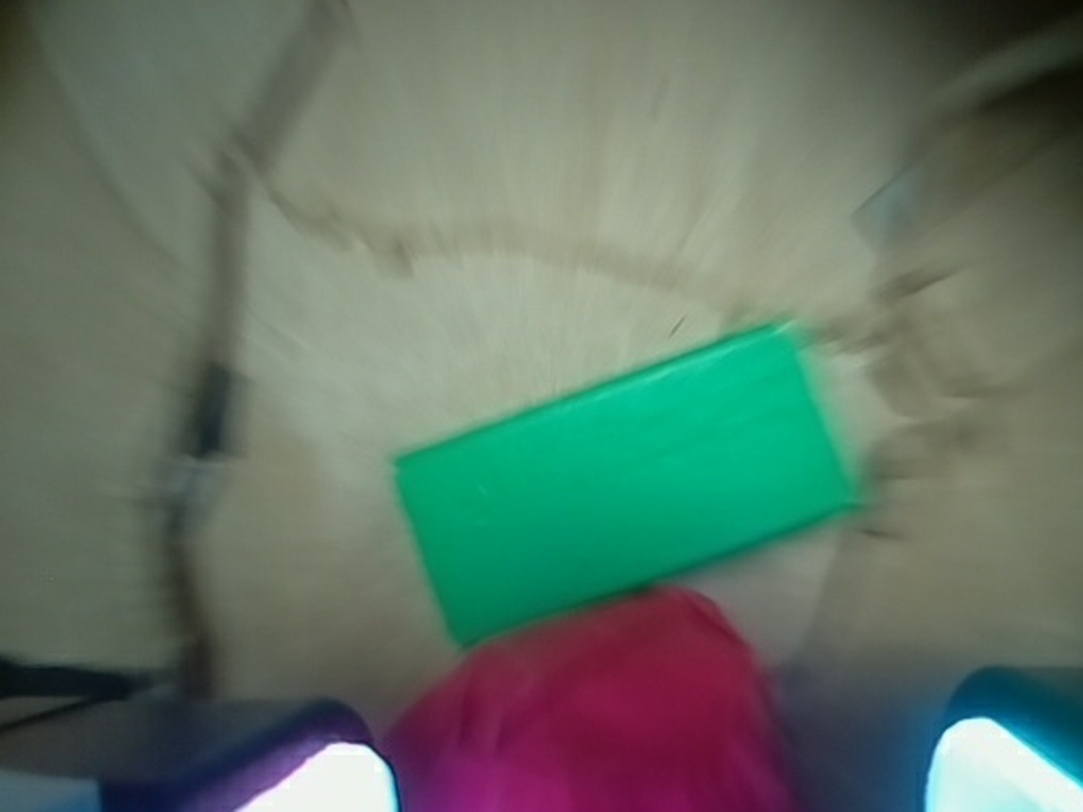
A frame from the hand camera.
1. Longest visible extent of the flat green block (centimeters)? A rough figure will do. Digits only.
6
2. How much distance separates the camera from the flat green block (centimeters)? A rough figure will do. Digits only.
10
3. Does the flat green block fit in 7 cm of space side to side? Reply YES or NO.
YES
